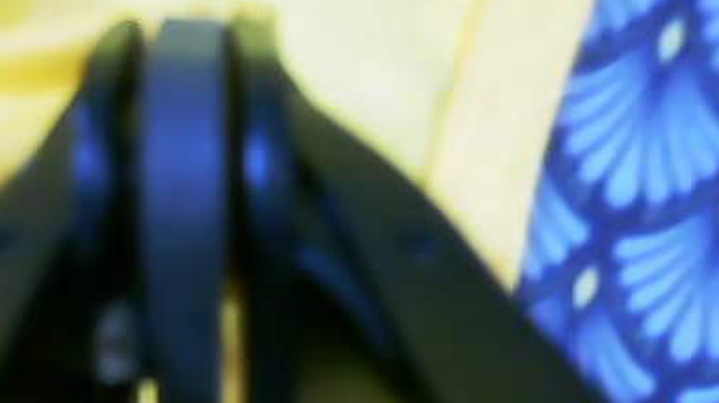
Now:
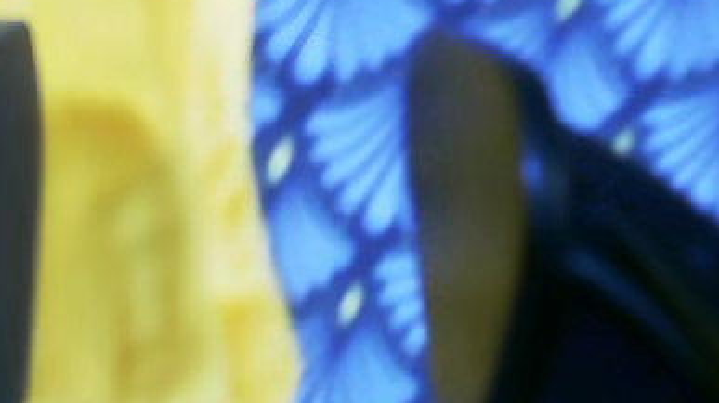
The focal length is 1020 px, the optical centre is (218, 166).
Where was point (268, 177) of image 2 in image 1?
out of view
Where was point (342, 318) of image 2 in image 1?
out of view
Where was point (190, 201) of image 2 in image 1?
out of view
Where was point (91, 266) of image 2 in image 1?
out of view
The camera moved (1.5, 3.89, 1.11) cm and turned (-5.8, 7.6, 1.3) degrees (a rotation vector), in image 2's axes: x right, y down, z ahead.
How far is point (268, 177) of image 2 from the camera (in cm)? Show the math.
In image 1: out of view, so can't triangulate
Depth by eye ≈ 16.0 cm
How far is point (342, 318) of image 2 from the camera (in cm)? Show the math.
In image 1: out of view, so can't triangulate
Depth by eye ≈ 16.9 cm
